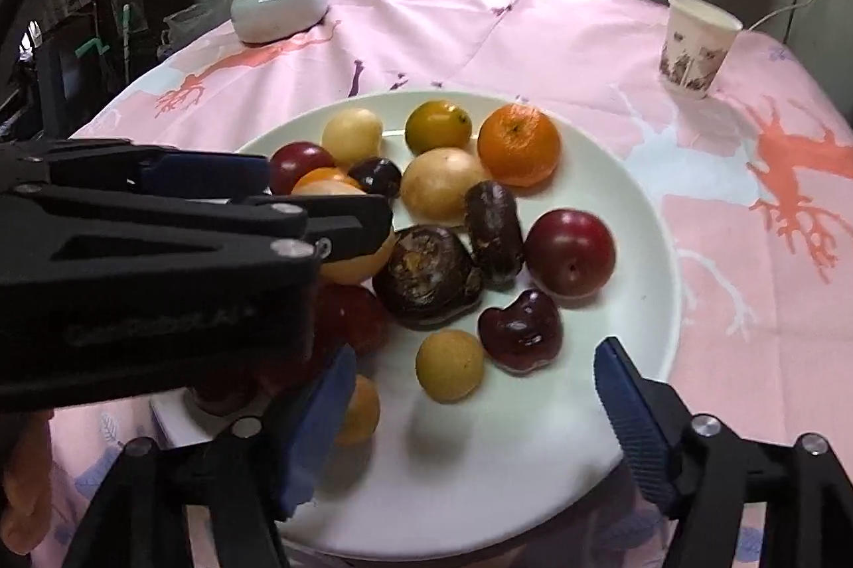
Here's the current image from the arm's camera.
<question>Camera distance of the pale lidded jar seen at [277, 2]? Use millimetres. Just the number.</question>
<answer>402</answer>
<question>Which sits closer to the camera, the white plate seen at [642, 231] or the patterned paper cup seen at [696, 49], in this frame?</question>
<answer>white plate</answer>
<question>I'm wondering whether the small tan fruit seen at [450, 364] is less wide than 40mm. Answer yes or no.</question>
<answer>Yes</answer>
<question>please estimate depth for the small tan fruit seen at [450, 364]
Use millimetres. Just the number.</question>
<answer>145</answer>
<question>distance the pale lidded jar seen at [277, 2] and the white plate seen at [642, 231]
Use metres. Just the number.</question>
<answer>0.490</answer>
